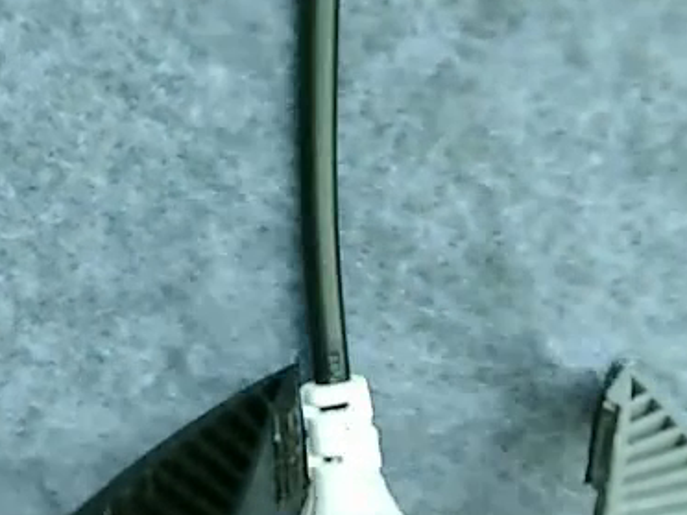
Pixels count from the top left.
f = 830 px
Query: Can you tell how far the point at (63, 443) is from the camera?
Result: approximately 12.5 cm
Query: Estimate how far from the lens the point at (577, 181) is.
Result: approximately 11.8 cm
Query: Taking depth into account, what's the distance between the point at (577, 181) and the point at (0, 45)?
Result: approximately 8.1 cm
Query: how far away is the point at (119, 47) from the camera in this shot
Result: approximately 11.4 cm
